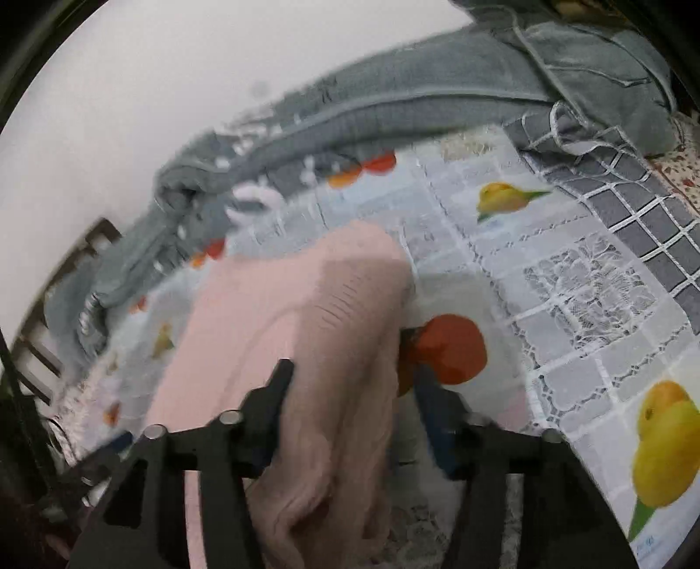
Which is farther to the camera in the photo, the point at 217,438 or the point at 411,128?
the point at 411,128

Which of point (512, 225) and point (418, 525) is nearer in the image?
point (418, 525)

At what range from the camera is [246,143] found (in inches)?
15.88

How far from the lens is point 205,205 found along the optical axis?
373 millimetres

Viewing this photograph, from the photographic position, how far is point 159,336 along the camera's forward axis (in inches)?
13.76

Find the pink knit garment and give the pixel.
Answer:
(306,333)

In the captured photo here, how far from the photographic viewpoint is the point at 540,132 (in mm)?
186

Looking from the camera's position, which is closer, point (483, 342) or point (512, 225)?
point (483, 342)

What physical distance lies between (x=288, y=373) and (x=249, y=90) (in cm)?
76.6

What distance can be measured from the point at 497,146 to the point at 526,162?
37 mm

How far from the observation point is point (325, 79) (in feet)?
1.289

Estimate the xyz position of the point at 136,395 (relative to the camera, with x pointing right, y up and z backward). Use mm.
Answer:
(-325, -143, -281)

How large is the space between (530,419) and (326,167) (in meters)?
0.339

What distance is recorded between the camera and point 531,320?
5.07 inches

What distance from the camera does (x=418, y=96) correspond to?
24.0cm

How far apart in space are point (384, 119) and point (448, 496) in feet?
1.129

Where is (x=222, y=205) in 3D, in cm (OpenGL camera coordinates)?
(-20.4, 14.3, -36.1)

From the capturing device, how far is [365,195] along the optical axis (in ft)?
0.896
